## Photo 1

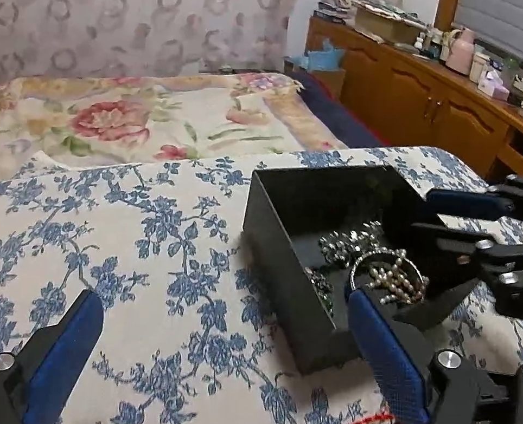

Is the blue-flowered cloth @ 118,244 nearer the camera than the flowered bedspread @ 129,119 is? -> yes
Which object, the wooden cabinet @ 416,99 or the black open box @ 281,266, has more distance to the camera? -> the wooden cabinet
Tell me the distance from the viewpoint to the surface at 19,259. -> around 19.8 cm
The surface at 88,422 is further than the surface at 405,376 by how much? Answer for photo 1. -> around 6.1 cm
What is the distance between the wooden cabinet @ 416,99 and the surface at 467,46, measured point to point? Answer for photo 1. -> around 42.8 cm
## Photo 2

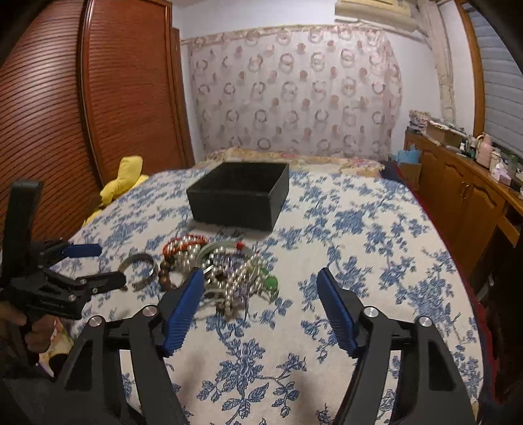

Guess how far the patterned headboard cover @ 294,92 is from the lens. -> around 175.8 cm
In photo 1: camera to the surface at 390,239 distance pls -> around 27.8 cm
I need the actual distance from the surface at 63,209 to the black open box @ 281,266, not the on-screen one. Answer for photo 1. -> around 18.7 cm
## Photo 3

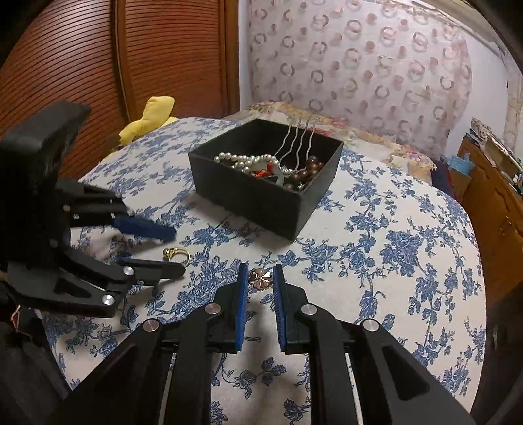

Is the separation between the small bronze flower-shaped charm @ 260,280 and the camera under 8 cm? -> no
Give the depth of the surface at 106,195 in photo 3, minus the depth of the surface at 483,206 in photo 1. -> -3.3 cm
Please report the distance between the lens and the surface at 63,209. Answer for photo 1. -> around 24.5 cm
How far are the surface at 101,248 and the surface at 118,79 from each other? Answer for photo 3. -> around 85.8 cm
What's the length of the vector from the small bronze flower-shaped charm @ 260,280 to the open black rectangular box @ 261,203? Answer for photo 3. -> around 7.1 cm
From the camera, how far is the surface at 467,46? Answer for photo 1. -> around 129.8 cm
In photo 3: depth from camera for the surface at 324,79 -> around 155.0 cm
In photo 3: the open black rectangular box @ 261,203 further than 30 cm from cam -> no
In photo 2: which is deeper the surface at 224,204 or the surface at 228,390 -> the surface at 224,204
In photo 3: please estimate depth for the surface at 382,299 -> around 14.1 cm
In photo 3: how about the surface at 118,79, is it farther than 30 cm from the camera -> yes
